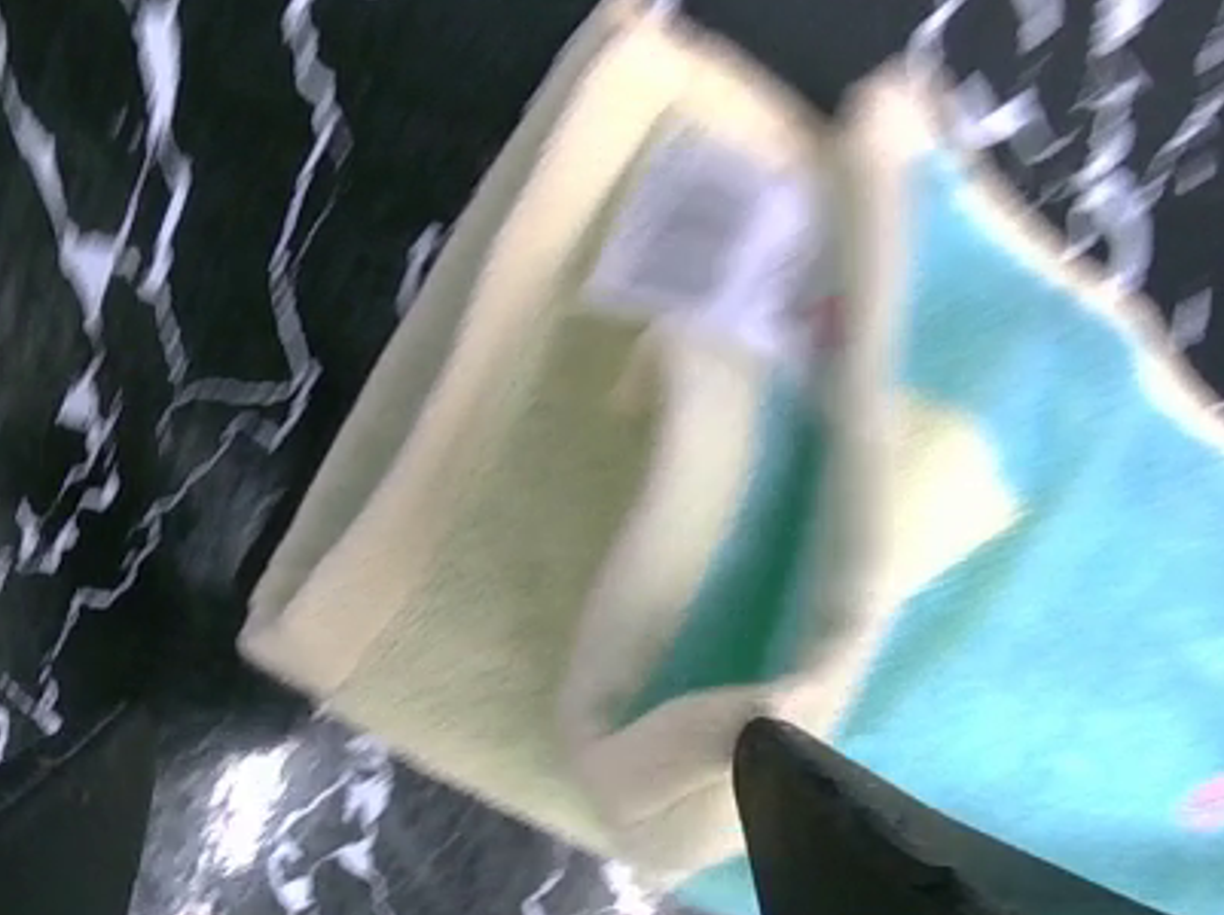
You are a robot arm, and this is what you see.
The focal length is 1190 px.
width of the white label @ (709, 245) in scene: 31 mm
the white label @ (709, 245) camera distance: 180 mm
